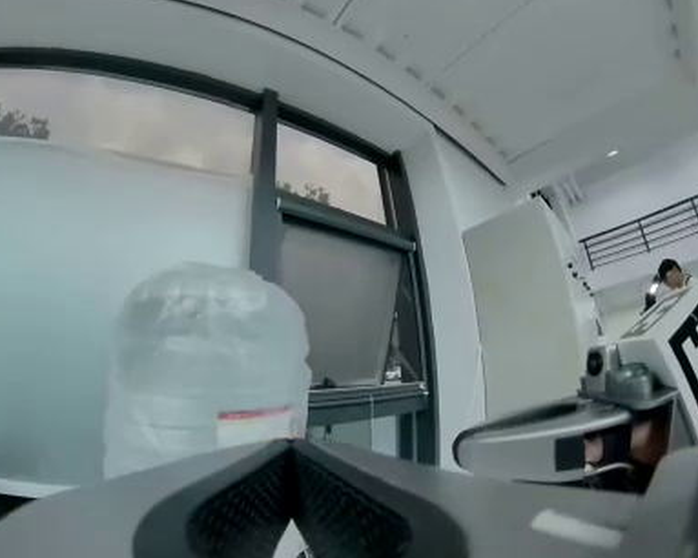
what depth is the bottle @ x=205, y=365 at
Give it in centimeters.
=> approx. 23.4 centimeters
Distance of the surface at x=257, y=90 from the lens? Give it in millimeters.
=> approx. 1290 millimeters
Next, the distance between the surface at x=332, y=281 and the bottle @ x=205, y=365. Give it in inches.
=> approx. 41.2 inches
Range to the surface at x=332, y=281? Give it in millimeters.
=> approx. 1275 millimeters
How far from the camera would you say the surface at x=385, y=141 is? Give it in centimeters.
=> approx. 178.1 centimeters
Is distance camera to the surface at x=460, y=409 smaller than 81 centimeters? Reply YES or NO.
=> NO
